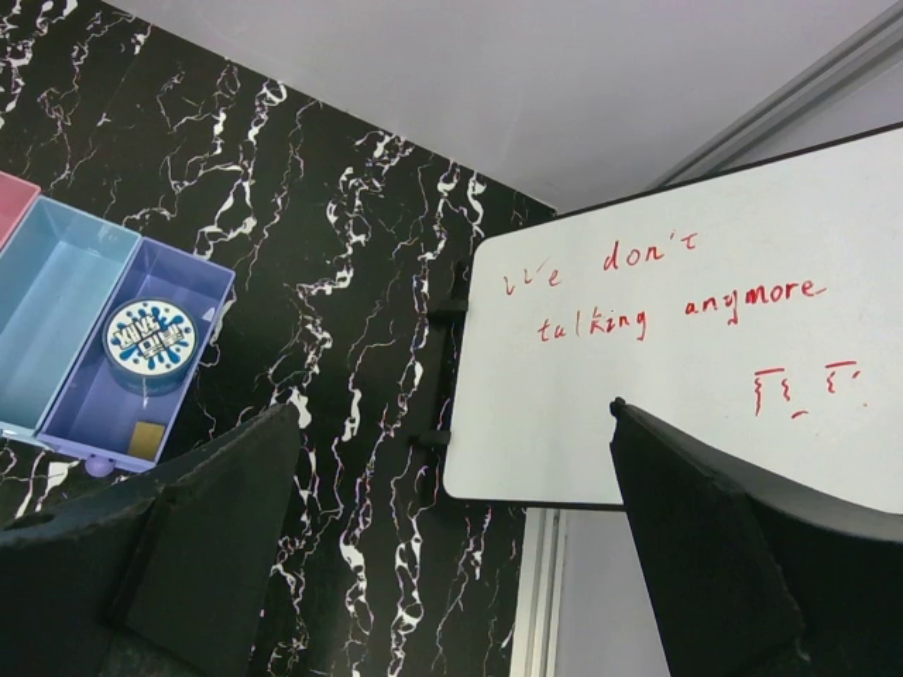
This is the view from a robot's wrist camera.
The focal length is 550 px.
Operator: How far apart sideways are the gripper tips and the whiteboard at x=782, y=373, and in what direction?
Robot: 238 mm to the right, roughly.
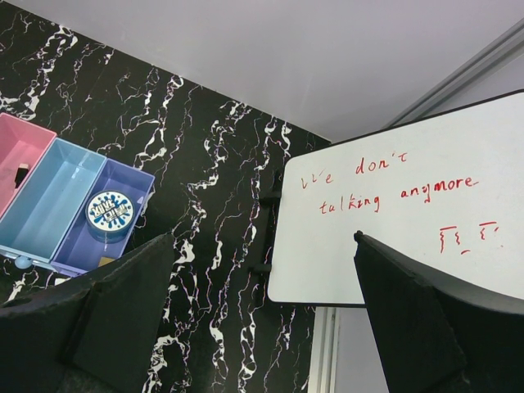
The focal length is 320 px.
Operator: How far apart sideways are the gripper tips and the whiteboard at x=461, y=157, and in what direction?
Robot: 278 mm to the right, roughly.
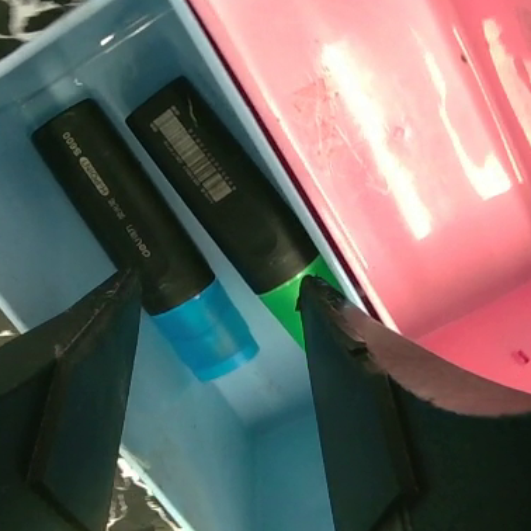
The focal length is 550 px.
Operator: How far apart sideways are the gripper tips and the pink bin at x=409, y=23, and in what direction?
Robot: 60 mm to the right, roughly.
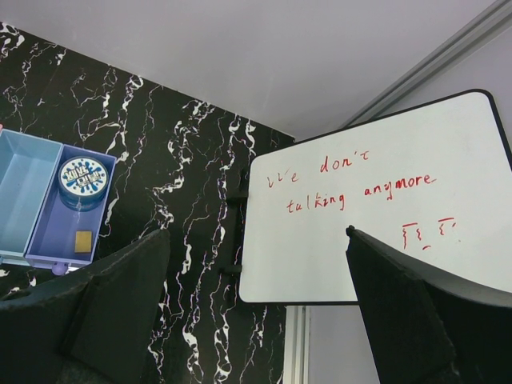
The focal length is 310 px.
Operator: How far apart sideways are the gripper tips and the whiteboard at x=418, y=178, and in what direction?
Robot: 230 mm to the right, roughly.
